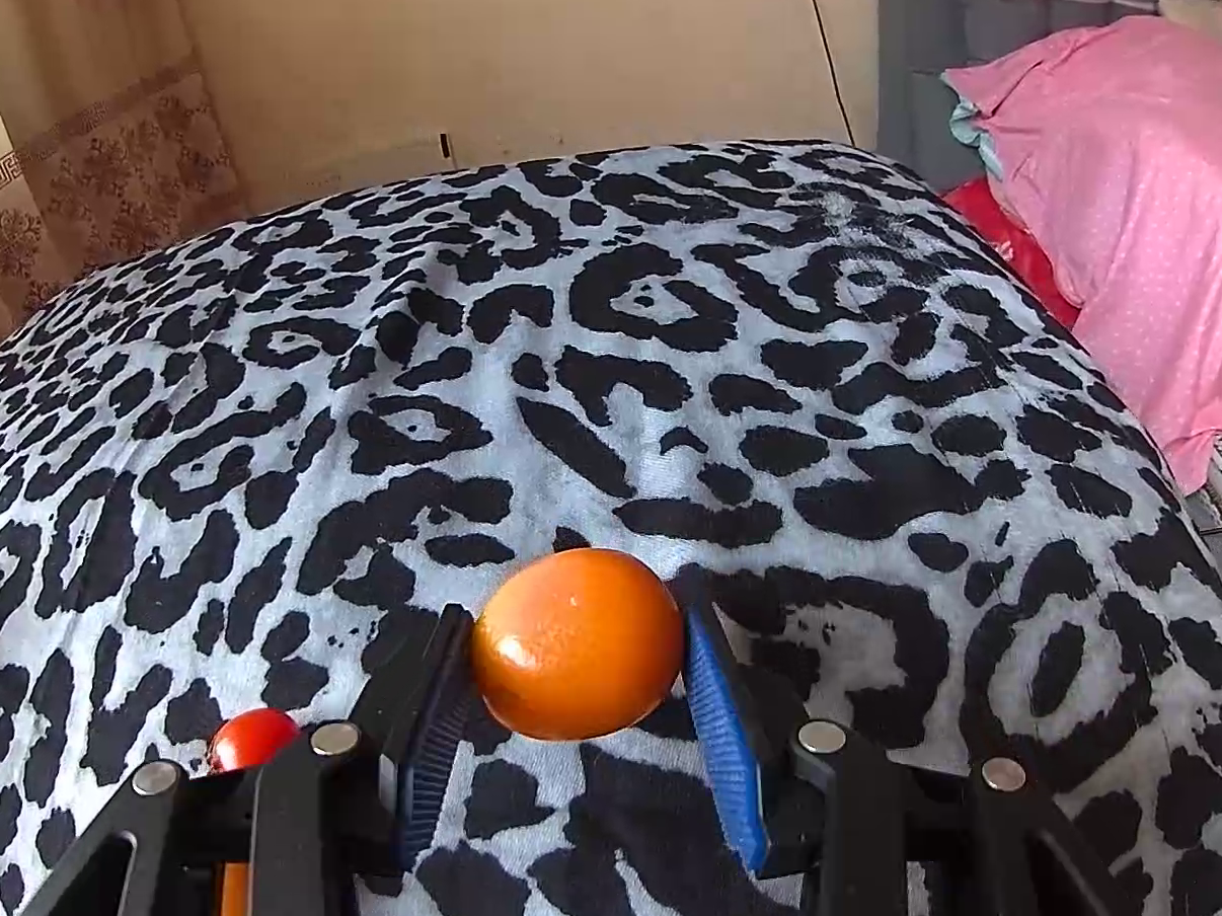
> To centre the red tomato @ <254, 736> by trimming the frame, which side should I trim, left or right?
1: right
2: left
1
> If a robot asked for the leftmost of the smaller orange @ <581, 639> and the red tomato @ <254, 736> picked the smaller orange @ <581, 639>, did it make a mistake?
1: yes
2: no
1
